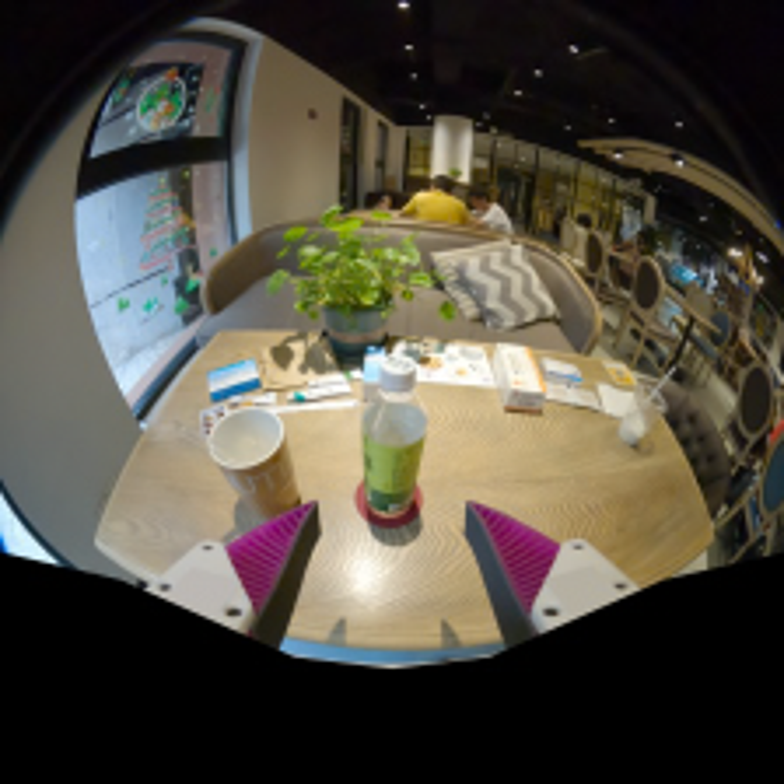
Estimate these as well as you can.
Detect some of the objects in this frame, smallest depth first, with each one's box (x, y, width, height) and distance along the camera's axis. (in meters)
1. plastic bottle: [364, 357, 63, 161]; 0.275 m
2. paper cup: [206, 410, 95, 108]; 0.339 m
3. red coaster: [354, 483, 70, 45]; 0.378 m
4. clear plastic cup: [620, 382, 45, 66]; 0.429 m
5. green potted plant: [266, 206, 168, 151]; 0.510 m
6. white orange box: [494, 343, 52, 70]; 0.529 m
7. grey chevron pillow: [455, 245, 105, 87]; 1.245 m
8. grey sofa: [196, 217, 406, 137]; 1.289 m
9. grey chevron pillow: [430, 242, 81, 80]; 1.353 m
10. chair: [584, 231, 46, 73]; 2.331 m

